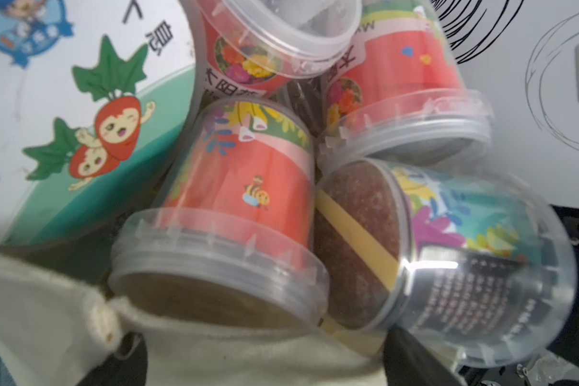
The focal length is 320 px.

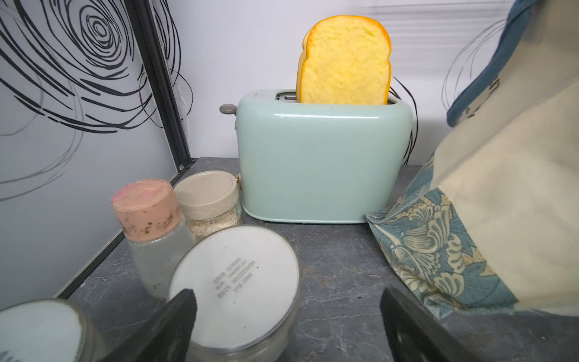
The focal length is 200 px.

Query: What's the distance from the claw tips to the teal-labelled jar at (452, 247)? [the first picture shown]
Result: 0.061 m
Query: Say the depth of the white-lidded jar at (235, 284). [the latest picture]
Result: 0.128 m
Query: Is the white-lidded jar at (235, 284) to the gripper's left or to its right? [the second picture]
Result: left
